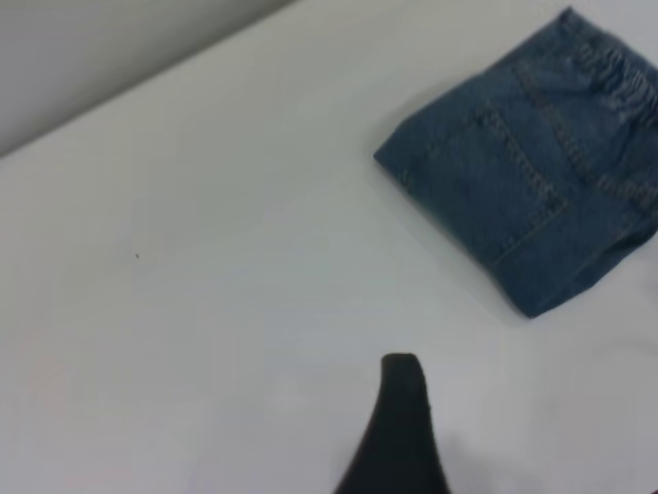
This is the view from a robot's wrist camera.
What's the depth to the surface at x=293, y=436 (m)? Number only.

0.463

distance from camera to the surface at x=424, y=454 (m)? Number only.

0.092

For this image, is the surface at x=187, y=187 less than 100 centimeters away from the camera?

yep

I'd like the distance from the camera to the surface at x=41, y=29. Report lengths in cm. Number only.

51.2

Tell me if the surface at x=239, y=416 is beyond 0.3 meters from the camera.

yep

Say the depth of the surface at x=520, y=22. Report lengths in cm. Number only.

55.3

